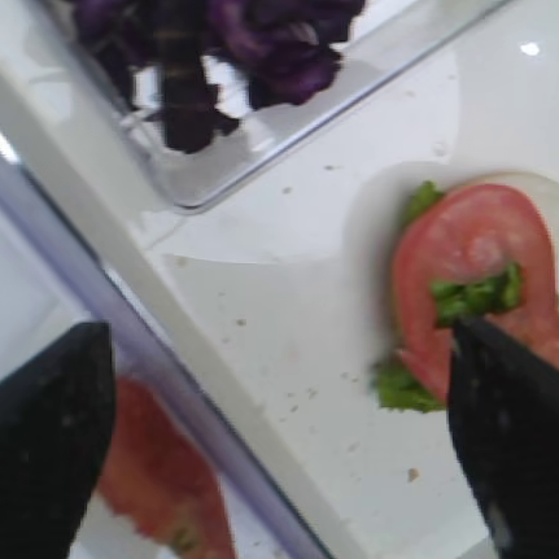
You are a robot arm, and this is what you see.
- With depth held fixed, what translation aligns the gripper with the tomato slice at column 157, row 481? Tell me briefly.
- Move 4cm left and 7cm down.
- How much farther forward along the gripper's pointing direction is the tomato slice at column 157, row 481 than the fingertips? Tell me briefly.
- About 4cm along the axis.
